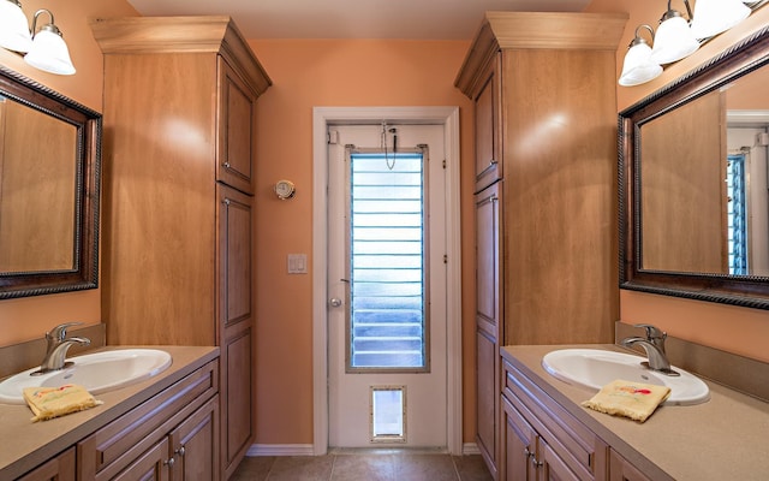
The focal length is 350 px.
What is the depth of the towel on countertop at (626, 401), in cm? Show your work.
Opposite edges: (582, 405), (670, 391)
Real size ≈ 24.5 cm
Size in the image = √((670 - 582)² + (405 - 391)²) = 89 px
Depth = focal length × real size / size in the image = 350 × 24.5 / 89 = 96.3 cm
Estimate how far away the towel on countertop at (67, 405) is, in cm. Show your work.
Opposite edges: (32, 413), (102, 401)
Real size ≈ 20.0 cm
Size in the image = √((102 - 32)² + (413 - 401)²) = 71 px
Depth = focal length × real size / size in the image = 350 × 20.0 / 71 = 98.6 cm
